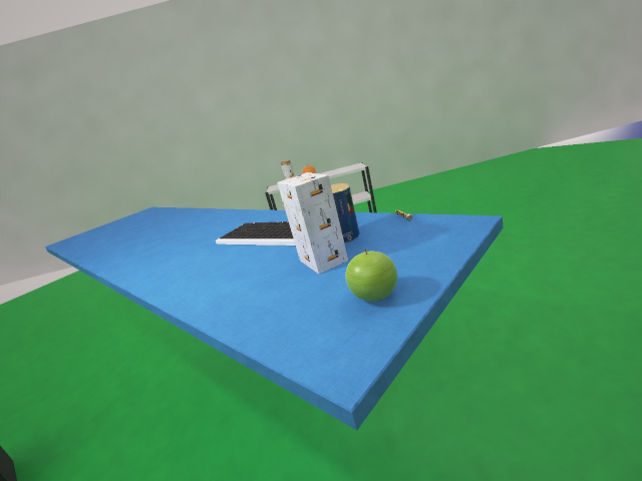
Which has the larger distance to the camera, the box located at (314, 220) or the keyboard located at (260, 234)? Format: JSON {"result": "keyboard"}
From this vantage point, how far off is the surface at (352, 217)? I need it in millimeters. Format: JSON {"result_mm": 730}
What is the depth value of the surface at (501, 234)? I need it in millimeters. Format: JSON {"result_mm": 2367}
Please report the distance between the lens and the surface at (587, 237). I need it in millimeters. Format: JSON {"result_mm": 2064}
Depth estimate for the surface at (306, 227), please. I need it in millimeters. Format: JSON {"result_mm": 598}
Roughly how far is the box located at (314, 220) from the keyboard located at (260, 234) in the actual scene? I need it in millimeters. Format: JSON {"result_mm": 325}
